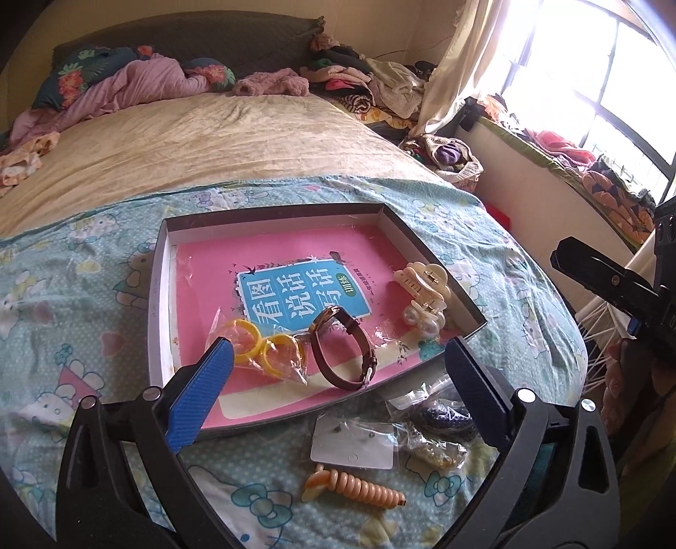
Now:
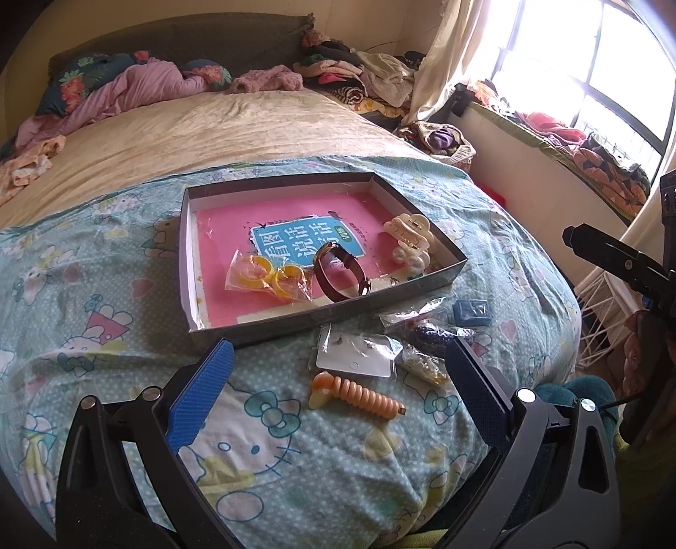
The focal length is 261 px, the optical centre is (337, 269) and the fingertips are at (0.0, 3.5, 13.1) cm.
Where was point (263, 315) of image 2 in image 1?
[249, 399]
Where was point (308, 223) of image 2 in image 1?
[305, 269]
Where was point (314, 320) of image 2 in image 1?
[310, 411]
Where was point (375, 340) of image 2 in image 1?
[378, 428]
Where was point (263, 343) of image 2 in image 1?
[249, 434]
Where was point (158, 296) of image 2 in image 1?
[130, 358]
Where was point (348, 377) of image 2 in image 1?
[345, 470]
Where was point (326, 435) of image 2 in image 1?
[320, 527]
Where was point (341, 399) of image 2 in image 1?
[337, 493]
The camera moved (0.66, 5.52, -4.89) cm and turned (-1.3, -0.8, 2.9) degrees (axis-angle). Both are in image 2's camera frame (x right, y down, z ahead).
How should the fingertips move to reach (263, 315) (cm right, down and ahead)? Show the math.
Match in image 1: (249, 399)
Lens distortion: too large to triangulate
Depth: about 22.6 cm
Right of the camera: about -6.6 cm
Down from the camera: about 4.2 cm
Offset = (right, down, depth) - fingertips = (-6.6, 4.2, 22.6) - (0.0, 3.5, 13.1) = (-6.6, 0.7, 9.5) cm
Between the fingers? no
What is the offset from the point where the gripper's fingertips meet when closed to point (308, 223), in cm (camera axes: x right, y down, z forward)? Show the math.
Match in image 1: (305, 269)
Lens distortion: small
Corrected for the turn = (305, 269) rotated by (1.3, 0.8, -2.9) degrees = (309, 265)
Disparity in y = 265 - 223 = 42 px
Pixels from centre = 265 - 269 = -4 px
Depth = (focal length * move down - pixels from centre * move ahead) / disparity = (261 * 5.52 - (-4) * (-4.89)) / 42 = (1440.72 - 19.56) / 42 = 1421.16 / 42 = 33.8 cm
Right of the camera = (x - centre x) * depth / focal length = (308 - 337) * 33.8 / 261 = -3.8 cm
Down from the camera = (y - centre y) * depth / focal length = (223 - 269) * 33.8 / 261 = -6.0 cm
Offset = (right, down, depth) - fingertips = (-3.8, -6.0, 33.8) - (0.0, 3.5, 13.1) = (-3.8, -9.5, 20.7) cm
Between the fingers? no
